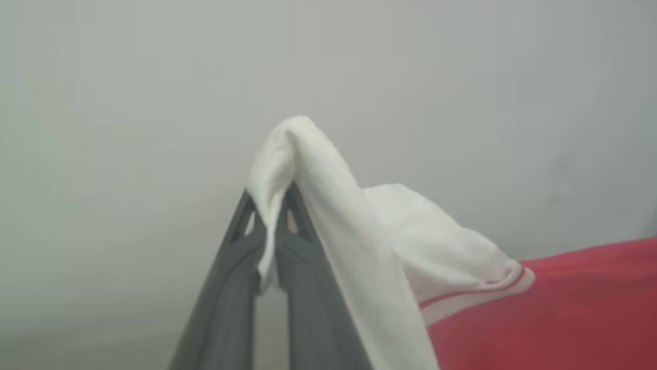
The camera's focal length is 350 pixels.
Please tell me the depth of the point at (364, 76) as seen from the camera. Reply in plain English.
From the viewpoint of this photo, the point at (364, 76) is 501 mm away.
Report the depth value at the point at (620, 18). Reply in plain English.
Relative to the camera, the point at (620, 18) sits at a depth of 617 mm.
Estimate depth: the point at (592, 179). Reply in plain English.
The camera sees the point at (592, 179) at a depth of 773 mm.
